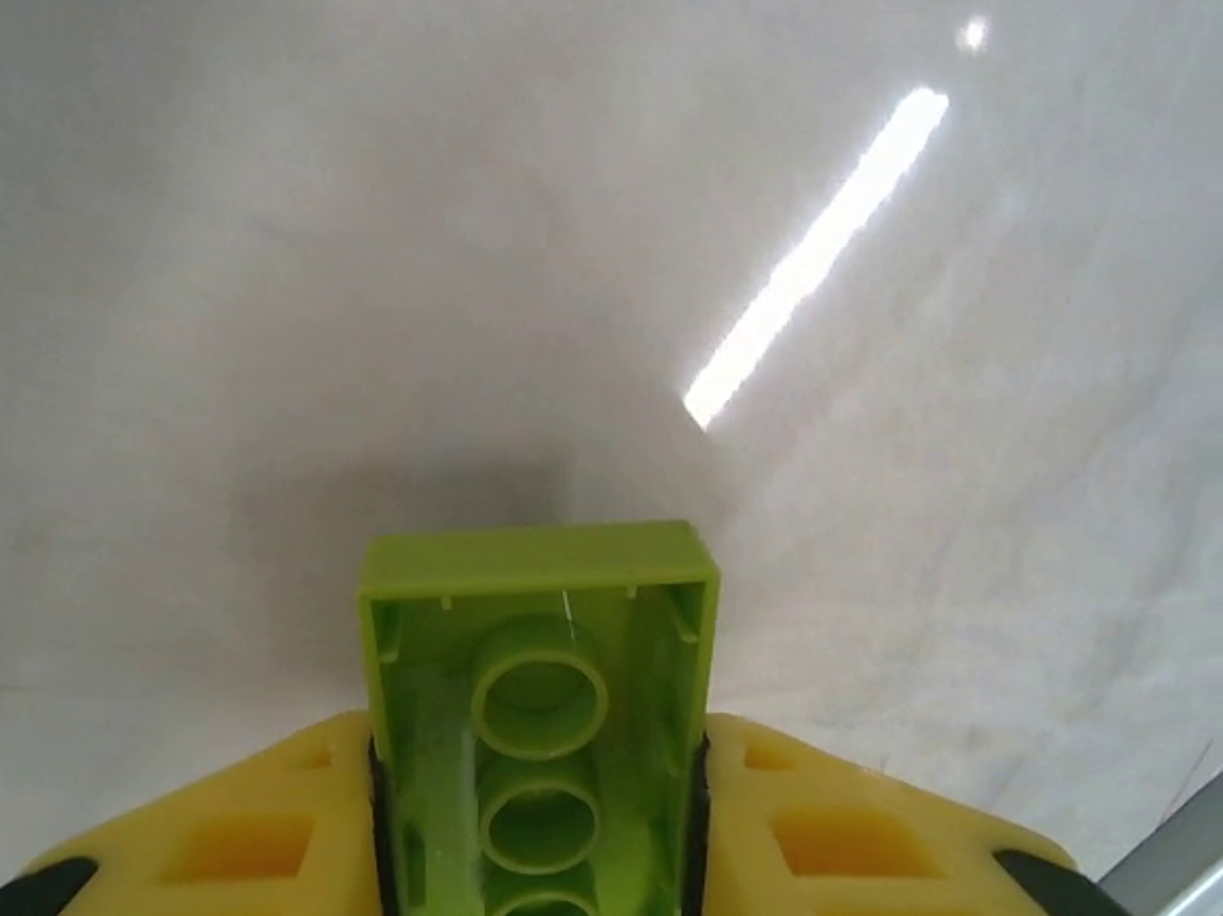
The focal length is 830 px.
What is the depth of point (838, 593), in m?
0.11
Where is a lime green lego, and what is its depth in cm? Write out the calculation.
Position in the image: (538, 656)
Opposite edges: (375, 740), (699, 740)
Apparent span = 699 - 375 = 324 px
True span ≈ 3.0 cm
Distance = focal length * true span / apparent span = 830 * 3.0 / 324 = 7.7 cm
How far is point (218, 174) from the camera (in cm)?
8.1
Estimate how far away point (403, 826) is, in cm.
7.3
